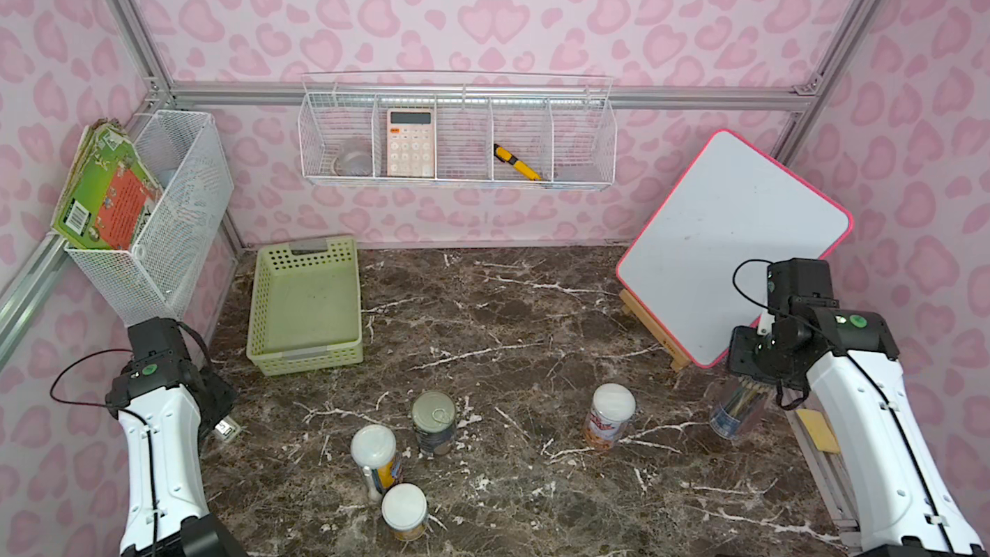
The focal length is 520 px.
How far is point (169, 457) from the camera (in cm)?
47.3
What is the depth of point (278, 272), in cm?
117.3
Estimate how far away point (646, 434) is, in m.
0.93
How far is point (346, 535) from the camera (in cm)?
82.8
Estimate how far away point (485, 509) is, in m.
0.85
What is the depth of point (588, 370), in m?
1.02
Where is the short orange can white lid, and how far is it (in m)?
(404, 505), 0.787 m
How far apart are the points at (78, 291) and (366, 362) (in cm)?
48.2
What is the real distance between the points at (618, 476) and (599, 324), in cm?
31.9
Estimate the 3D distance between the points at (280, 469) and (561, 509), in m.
0.48
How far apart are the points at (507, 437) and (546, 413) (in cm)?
8.8
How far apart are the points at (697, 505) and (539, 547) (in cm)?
27.2
